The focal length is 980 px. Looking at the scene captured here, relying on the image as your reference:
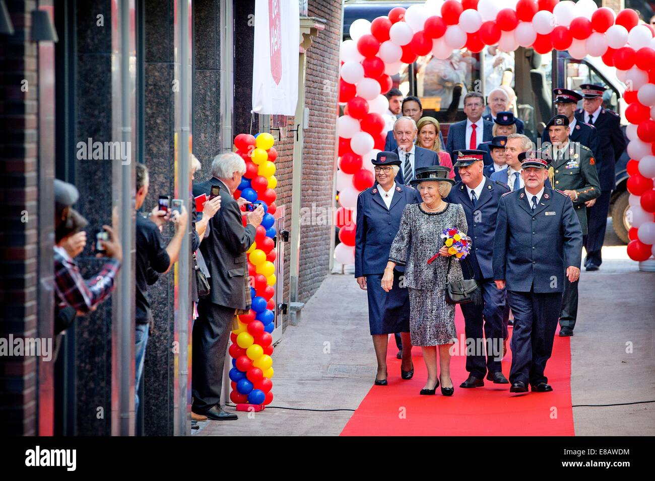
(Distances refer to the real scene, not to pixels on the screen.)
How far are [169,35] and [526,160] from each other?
12.2ft

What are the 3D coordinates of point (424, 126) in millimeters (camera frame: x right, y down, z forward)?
(1014, -1199, 10242)

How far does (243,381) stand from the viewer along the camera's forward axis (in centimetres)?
775

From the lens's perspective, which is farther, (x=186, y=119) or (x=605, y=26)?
(x=605, y=26)

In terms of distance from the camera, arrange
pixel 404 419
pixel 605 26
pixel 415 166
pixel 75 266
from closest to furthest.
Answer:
pixel 75 266 < pixel 404 419 < pixel 415 166 < pixel 605 26

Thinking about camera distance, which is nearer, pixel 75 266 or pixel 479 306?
pixel 75 266

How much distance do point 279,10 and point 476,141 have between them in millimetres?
4324

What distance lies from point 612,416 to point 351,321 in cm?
458

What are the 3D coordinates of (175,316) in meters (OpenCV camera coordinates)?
(-0.99, 0.49, 6.36)

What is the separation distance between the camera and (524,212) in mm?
8211

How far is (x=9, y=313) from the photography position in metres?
4.16

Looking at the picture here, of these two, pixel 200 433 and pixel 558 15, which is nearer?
pixel 200 433

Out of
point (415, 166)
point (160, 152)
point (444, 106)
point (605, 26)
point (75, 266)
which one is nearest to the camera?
point (75, 266)

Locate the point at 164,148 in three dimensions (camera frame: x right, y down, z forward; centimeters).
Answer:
(-105, -59, 630)

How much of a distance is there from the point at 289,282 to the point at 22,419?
23.3ft

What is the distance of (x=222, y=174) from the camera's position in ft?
23.7

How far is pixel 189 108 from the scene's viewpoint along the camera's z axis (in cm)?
645

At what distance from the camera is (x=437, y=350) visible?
9312 millimetres

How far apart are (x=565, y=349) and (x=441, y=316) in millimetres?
2360

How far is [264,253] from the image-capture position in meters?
7.93

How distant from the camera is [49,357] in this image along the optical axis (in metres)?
4.40

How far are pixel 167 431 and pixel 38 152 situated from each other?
272cm

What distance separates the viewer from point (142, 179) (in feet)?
18.3
